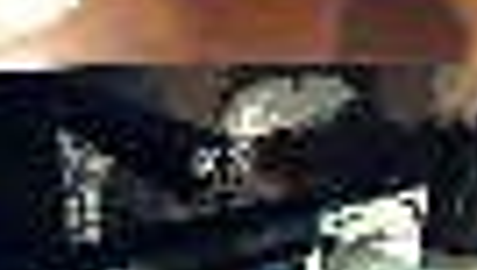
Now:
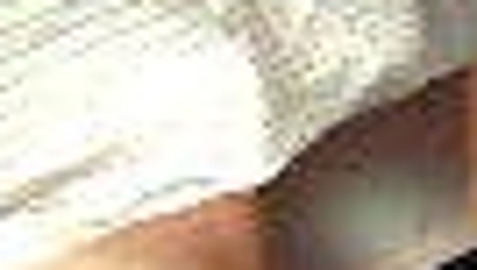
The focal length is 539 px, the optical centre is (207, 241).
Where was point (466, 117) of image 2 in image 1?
out of view
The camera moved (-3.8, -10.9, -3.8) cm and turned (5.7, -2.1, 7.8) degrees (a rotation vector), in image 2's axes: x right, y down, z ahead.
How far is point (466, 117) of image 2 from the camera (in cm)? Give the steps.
In image 1: out of view, so can't triangulate
Estimated depth ≈ 32.5 cm
